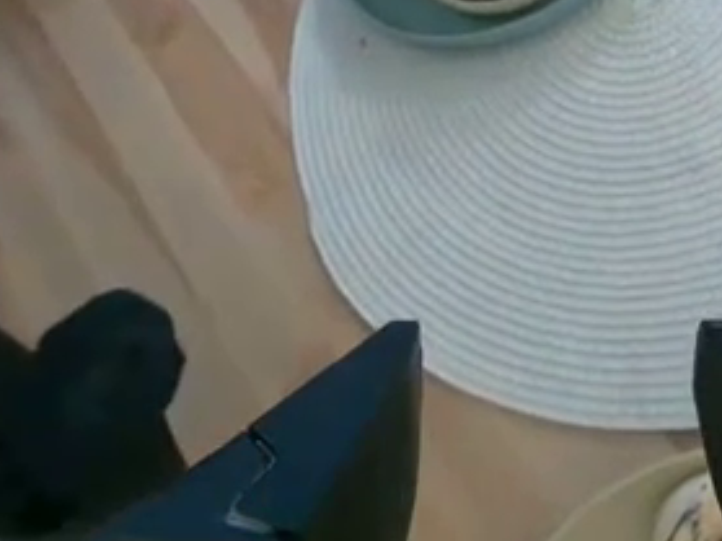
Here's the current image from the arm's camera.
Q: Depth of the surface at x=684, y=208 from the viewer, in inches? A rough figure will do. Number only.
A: 12
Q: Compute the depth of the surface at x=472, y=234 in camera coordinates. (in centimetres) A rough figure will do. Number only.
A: 36
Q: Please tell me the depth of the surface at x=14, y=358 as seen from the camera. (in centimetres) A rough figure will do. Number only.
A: 32
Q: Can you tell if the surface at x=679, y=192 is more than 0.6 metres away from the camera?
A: No.
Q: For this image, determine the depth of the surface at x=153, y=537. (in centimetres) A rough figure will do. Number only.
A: 6
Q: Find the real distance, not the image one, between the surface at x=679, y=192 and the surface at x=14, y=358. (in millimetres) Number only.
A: 254
